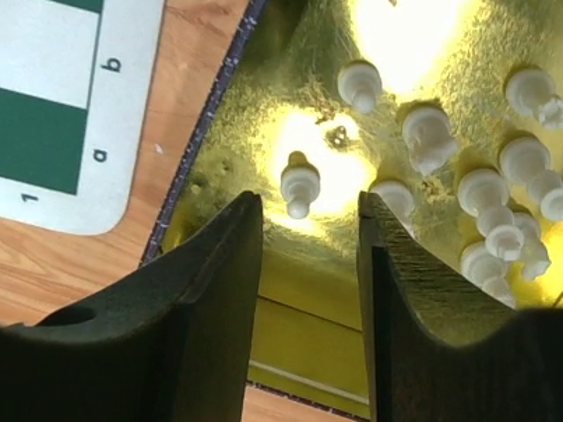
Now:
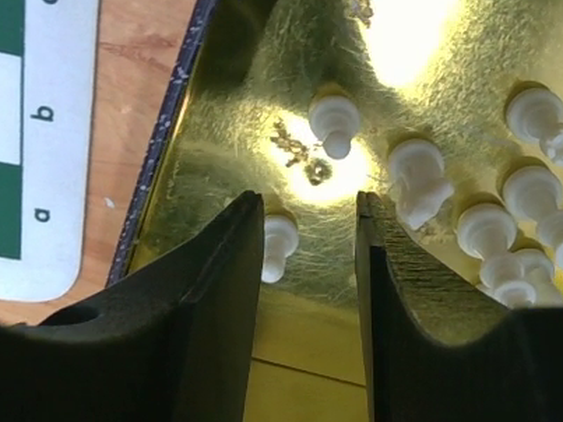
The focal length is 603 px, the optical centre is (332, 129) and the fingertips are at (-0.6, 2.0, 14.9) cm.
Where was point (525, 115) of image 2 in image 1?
[522, 89]
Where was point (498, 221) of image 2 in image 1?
[493, 182]
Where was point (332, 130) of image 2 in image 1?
[359, 89]
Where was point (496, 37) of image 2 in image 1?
[500, 22]
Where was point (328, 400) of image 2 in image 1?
[334, 340]
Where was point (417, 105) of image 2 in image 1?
[430, 77]
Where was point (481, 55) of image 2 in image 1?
[487, 36]
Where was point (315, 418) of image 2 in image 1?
[322, 352]
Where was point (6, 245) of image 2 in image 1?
[65, 181]
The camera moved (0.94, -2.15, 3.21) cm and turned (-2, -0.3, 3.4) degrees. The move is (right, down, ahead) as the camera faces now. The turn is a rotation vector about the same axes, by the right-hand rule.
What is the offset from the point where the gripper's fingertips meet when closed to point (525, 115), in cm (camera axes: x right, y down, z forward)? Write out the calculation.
In image 1: (522, 89)
Lens distortion: small
Without the rotation = (522, 89) rotated by (2, 0.3, -3.4) degrees = (523, 56)
Disparity in y = 56 - 115 = -59 px
Pixels from centre = 56 - 129 = -73 px
Depth = (focal length * move down - pixels from centre * move ahead) / disparity = (603 * (-2.15) - (-73) * 3.21) / (-59) = (-1296.45 - (-234.33)) / (-59) = -1062.12 / (-59) = 18.0 cm
Right of the camera = (x - centre x) * depth / focal length = (525 - 332) * 18.0 / 603 = 5.8 cm
Down from the camera = (y - centre y) * depth / focal length = (115 - 129) * 18.0 / 603 = -0.4 cm
From the fingertips = (right, down, depth) - fingertips = (5.8, -0.4, 18.0) - (-0.6, 2.0, 14.9) = (6.4, -2.4, 3.1) cm
Between the fingers? no
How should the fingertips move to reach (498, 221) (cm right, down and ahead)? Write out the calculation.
In image 1: (493, 182)
Lens distortion: small
Without the rotation = (493, 182) rotated by (2, 0.3, -3.4) degrees = (498, 151)
Disparity in y = 151 - 221 = -70 px
Pixels from centre = 151 - 129 = 22 px
Depth = (focal length * move down - pixels from centre * move ahead) / disparity = (603 * (-2.15) - 22 * 3.21) / (-70) = (-1296.45 - 70.62) / (-70) = -1367.07 / (-70) = 19.5 cm
Right of the camera = (x - centre x) * depth / focal length = (498 - 332) * 19.5 / 603 = 5.4 cm
Down from the camera = (y - centre y) * depth / focal length = (221 - 129) * 19.5 / 603 = 3.0 cm
From the fingertips = (right, down, depth) - fingertips = (5.4, 3.0, 19.5) - (-0.6, 2.0, 14.9) = (6.0, 1.0, 4.6) cm
Between the fingers? no
